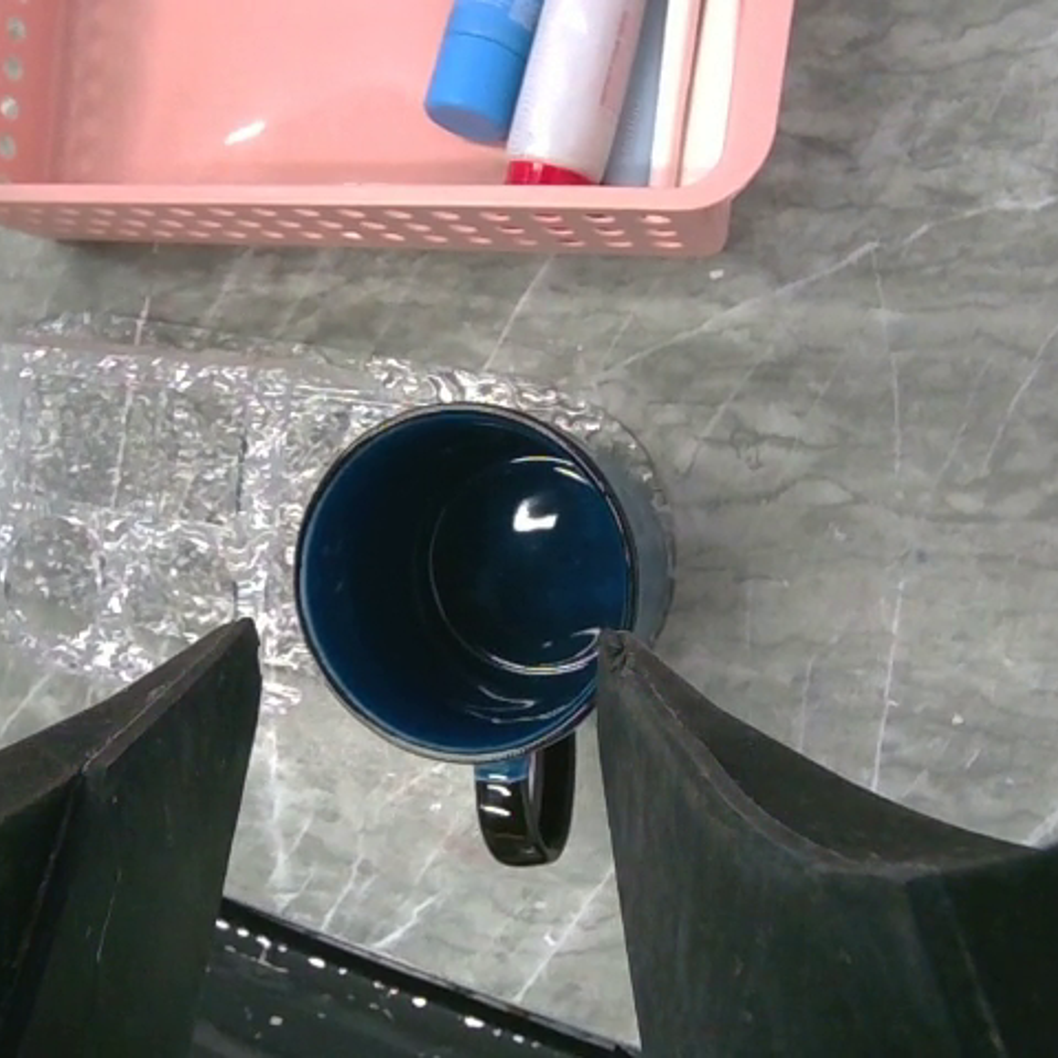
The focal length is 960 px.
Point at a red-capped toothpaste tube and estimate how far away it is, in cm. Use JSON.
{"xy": [574, 89], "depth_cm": 28.2}
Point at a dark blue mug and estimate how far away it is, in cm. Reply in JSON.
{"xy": [483, 541], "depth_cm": 31.4}
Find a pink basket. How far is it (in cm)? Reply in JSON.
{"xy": [47, 120], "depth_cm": 37.6}
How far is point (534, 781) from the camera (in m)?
0.241
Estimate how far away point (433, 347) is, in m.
0.332
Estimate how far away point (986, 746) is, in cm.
27.8
